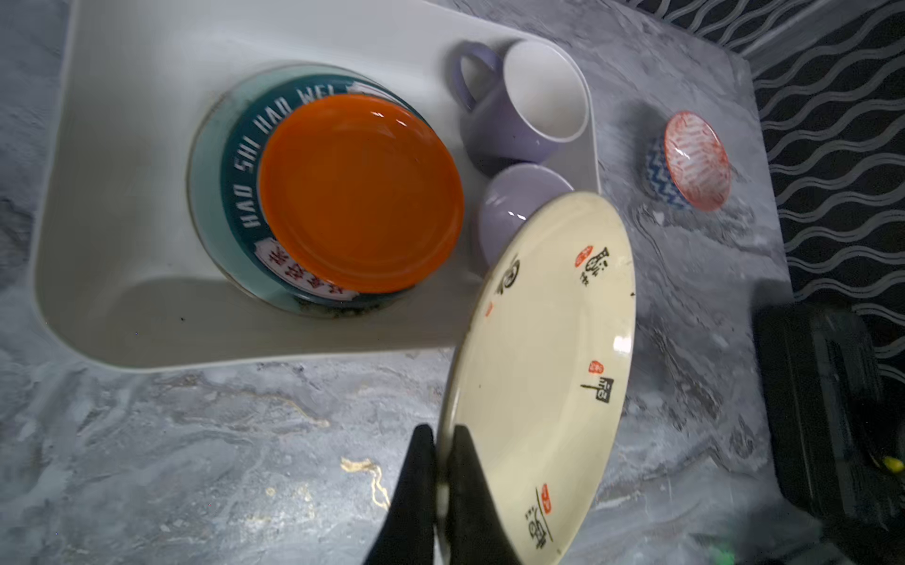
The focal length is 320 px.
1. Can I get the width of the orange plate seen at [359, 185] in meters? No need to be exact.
0.15 m.
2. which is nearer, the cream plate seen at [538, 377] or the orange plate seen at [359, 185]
The cream plate.
